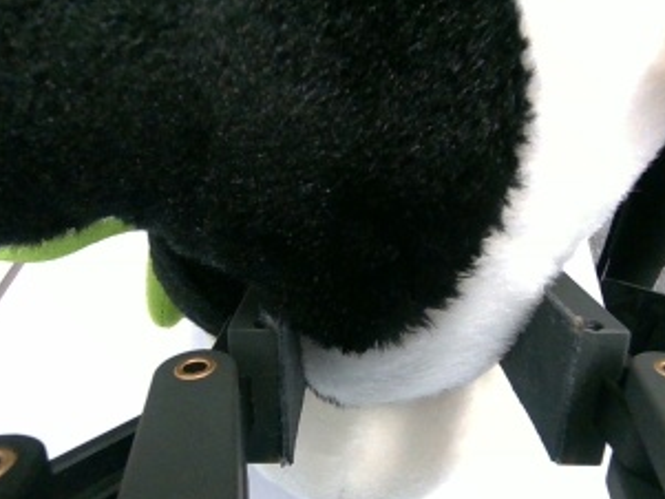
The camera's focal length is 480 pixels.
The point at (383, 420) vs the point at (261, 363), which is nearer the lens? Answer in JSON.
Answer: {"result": "point at (261, 363)"}
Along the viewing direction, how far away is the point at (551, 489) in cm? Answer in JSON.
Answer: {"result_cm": 20.9}
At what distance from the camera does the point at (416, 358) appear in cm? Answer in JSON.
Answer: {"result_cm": 9.4}
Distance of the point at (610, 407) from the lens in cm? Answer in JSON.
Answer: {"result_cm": 6.9}
